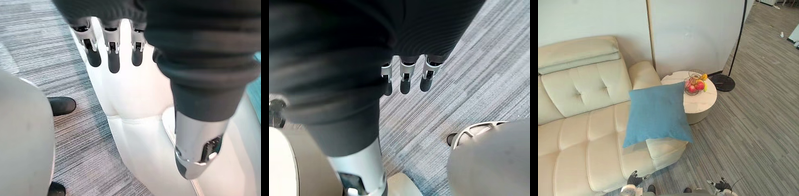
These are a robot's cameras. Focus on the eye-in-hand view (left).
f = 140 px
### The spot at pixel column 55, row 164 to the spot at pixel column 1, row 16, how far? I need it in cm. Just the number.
57.9

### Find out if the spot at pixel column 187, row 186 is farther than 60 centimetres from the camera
No.

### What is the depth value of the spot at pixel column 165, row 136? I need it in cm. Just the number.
28.0

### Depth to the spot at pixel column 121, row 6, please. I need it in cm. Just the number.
6.1

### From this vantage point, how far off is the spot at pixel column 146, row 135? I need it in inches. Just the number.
12.5

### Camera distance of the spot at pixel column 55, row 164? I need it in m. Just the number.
0.543

